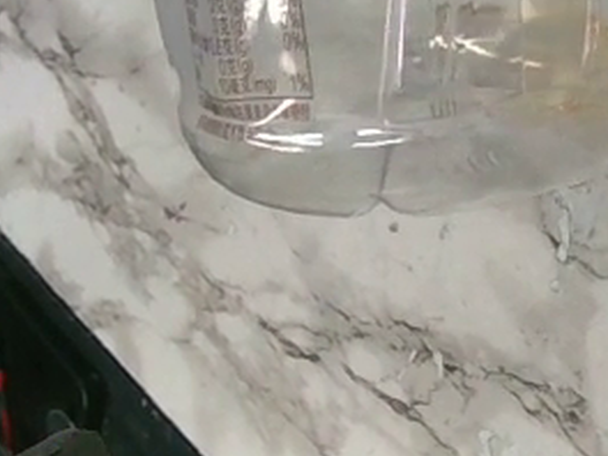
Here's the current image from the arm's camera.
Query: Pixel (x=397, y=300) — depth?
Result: 27.1 cm
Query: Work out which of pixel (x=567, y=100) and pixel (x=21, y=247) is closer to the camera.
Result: Pixel (x=567, y=100)
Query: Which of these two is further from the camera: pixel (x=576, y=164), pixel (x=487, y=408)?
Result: Pixel (x=487, y=408)
